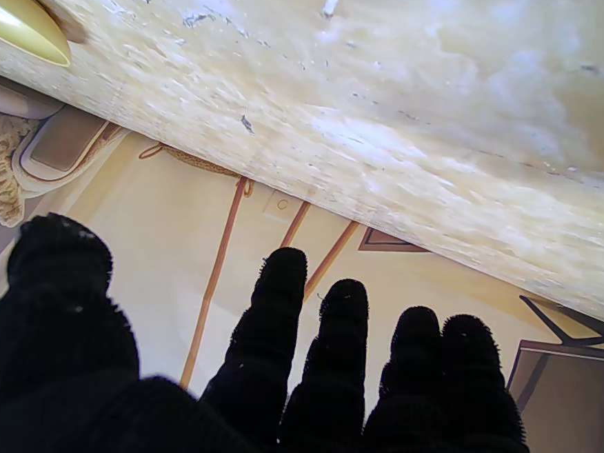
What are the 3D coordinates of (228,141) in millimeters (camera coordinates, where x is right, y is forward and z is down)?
(-71, 367, -82)

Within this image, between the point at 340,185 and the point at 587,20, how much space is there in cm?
25.9

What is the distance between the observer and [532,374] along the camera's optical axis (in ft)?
1.411

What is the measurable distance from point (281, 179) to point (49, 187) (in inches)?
15.20

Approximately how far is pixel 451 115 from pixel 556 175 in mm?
53

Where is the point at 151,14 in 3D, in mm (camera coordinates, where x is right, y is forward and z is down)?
(-70, 179, -99)

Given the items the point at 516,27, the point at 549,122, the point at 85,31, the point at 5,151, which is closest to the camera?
the point at 516,27

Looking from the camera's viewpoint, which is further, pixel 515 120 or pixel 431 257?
pixel 431 257

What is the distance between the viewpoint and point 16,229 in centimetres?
55.6

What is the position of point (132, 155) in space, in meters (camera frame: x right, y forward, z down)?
(-0.262, 0.589, -0.109)

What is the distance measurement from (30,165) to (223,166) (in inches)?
12.07

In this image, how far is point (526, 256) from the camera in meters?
0.292

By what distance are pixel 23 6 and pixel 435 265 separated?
0.442 m

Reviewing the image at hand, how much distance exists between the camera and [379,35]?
0.402 feet

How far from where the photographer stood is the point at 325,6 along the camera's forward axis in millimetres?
120

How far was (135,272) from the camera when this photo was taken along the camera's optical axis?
53.3 centimetres

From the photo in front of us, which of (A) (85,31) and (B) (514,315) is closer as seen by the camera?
(A) (85,31)

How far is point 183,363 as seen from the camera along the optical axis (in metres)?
0.489

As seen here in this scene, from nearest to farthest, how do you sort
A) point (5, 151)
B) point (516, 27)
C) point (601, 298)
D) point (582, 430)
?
point (516, 27), point (601, 298), point (582, 430), point (5, 151)

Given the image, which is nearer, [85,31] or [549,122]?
[549,122]

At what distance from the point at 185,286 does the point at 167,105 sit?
26.8 centimetres

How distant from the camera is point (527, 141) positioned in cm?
14.2

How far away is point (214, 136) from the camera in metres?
0.371
